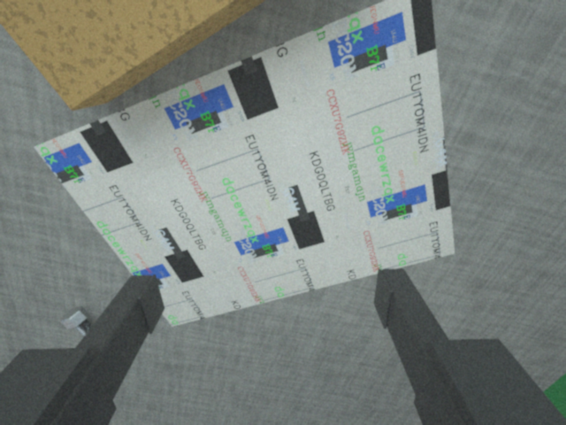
what's the real distance the surface at x=320, y=113 to the surface at x=230, y=338

about 25.7 cm

Range to the bolt at x=77, y=320?

about 28.5 cm

Depth to the surface at x=188, y=251, please.

about 26.3 cm

Please determine how far apart the surface at x=268, y=280 and the bolt at x=77, y=320 are.

about 19.8 cm

Say the depth of the surface at x=155, y=363.

about 34.0 cm

How far from the camera would you say the surface at x=230, y=338 is?

about 31.9 cm

Please estimate how far the surface at x=155, y=363 lies from the surface at x=188, y=251.

about 17.7 cm

What's the distance to the surface at x=320, y=113 from the camera position?

about 20.4 cm

